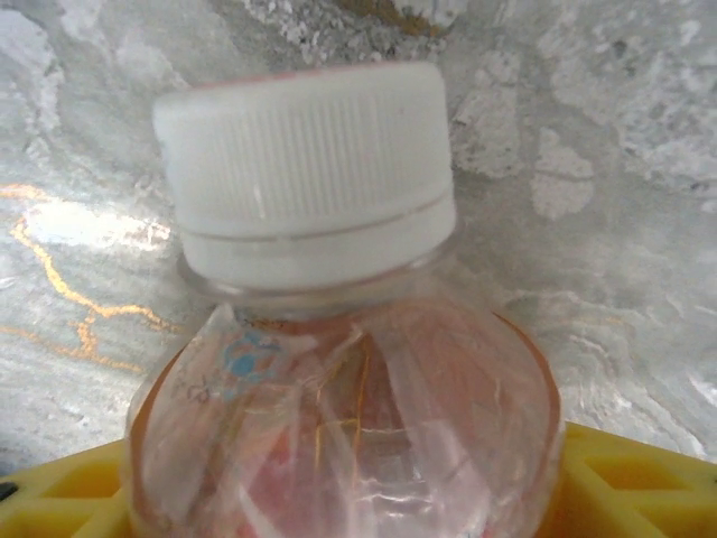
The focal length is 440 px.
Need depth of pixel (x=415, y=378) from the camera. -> 0.072 m
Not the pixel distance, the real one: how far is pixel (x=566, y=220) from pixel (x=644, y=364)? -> 0.045 m
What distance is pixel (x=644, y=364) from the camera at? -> 0.100 m
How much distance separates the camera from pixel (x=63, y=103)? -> 0.071 m
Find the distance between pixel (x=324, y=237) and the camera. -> 0.072 m
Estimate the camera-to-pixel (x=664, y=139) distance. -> 0.075 m
